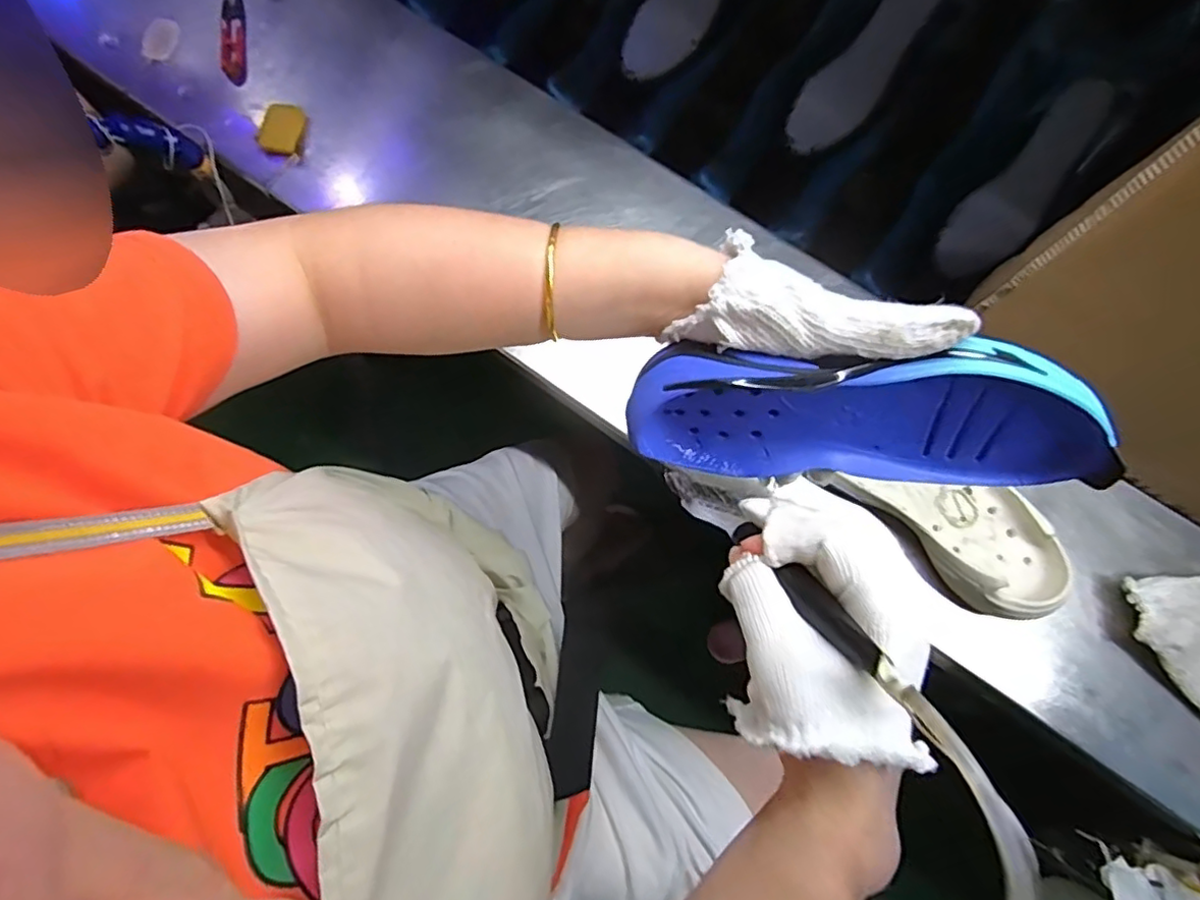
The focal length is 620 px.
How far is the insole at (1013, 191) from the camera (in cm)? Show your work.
Opposite edges: (1113, 89), (940, 274)
Real span ≈ 23.8 cm
Span in the image = √((1113 - 940)² + (274 - 89)²) = 253 px
Depth = focal length × real span / span in the image = 620 × 23.8 / 253 = 58.3 cm
